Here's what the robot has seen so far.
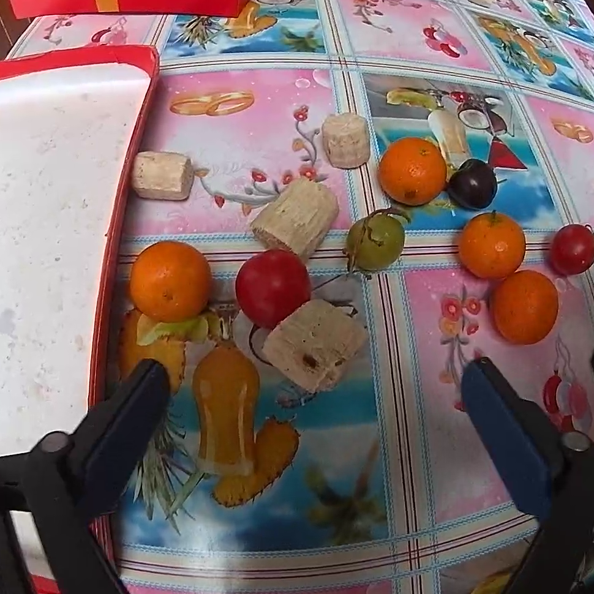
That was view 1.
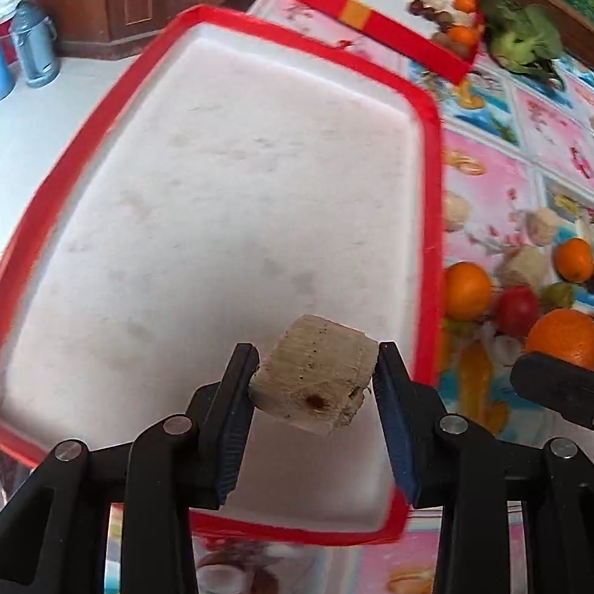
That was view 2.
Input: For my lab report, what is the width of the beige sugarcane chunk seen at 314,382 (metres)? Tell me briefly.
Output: Probably around 0.029 m.
